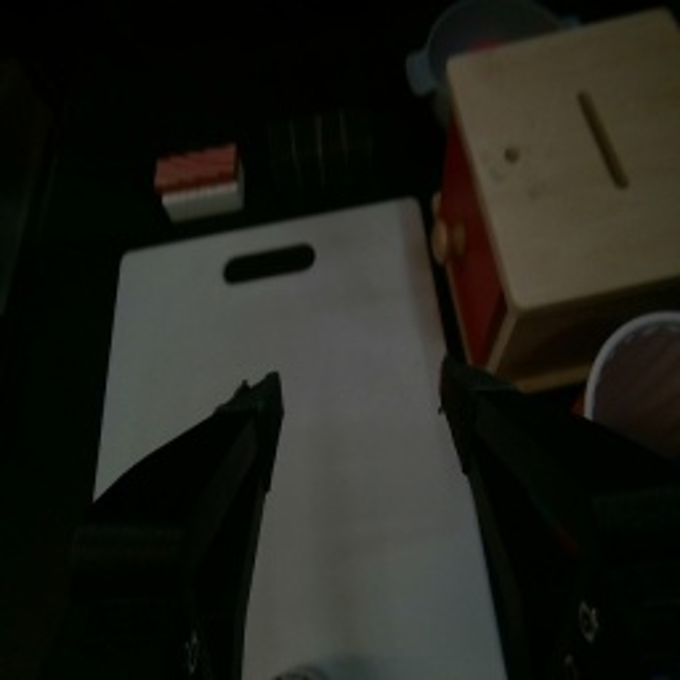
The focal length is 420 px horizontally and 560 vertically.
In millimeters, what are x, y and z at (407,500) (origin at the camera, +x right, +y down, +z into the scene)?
(43, 74, 256)

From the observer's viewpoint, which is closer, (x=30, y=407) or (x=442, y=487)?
(x=442, y=487)

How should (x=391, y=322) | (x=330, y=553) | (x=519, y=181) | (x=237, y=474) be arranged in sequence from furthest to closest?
(x=391, y=322), (x=330, y=553), (x=519, y=181), (x=237, y=474)

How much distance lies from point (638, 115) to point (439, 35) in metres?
0.19

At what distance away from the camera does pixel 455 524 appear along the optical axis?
0.814 ft

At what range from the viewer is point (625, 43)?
237mm

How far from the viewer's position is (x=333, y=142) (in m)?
0.33

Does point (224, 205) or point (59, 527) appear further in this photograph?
point (224, 205)

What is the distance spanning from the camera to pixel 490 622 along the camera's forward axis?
228 mm

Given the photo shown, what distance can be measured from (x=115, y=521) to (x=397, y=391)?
22.4cm

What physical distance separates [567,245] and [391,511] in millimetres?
148

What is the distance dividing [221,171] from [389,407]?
0.655 feet

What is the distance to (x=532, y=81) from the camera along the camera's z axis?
23.5 centimetres

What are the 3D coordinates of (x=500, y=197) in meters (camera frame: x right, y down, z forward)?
(0.082, -0.054, 0.209)

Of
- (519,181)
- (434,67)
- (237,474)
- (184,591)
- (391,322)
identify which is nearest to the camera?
(184,591)

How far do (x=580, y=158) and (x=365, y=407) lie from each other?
0.16m

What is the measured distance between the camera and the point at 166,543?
0.233 ft

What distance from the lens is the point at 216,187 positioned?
34.8 centimetres

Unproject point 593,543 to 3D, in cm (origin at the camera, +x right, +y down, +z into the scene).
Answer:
(4.4, 2.6, 7.1)

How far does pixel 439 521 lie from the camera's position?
250mm

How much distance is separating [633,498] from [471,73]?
8.78 inches

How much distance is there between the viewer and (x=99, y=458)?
0.29m
